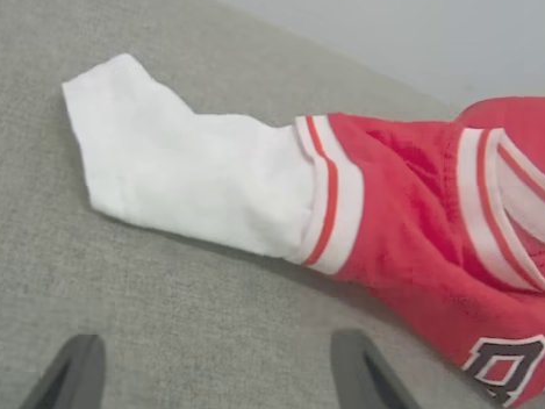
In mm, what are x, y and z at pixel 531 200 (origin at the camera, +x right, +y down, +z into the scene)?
(111, -1, 255)

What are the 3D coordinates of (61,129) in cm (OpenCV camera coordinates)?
(-8.4, -3.0, 22.4)

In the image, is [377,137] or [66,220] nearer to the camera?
[66,220]

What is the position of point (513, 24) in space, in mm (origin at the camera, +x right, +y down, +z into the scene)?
(274, -205, 693)

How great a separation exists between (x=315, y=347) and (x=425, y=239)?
6.1 cm

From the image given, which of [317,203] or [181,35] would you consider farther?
[181,35]

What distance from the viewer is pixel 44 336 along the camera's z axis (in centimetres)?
16.5

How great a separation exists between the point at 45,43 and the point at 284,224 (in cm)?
14.4

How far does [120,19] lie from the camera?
307 mm

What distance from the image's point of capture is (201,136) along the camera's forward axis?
0.21 metres

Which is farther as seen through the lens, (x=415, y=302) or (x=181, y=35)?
(x=181, y=35)

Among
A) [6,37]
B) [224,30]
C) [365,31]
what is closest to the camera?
[6,37]

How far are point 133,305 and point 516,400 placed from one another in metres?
0.16

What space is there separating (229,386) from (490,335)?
10.4 centimetres

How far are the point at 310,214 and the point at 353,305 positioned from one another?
0.05 metres

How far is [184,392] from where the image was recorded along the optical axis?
0.574 ft

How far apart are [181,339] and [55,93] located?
121 millimetres

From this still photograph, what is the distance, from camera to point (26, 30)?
0.26 metres

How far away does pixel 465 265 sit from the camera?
23.4cm

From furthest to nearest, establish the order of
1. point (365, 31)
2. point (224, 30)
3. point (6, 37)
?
1. point (365, 31)
2. point (224, 30)
3. point (6, 37)

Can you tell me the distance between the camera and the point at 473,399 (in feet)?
0.77

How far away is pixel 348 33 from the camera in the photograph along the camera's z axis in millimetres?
670

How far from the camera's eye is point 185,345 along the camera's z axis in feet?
0.61
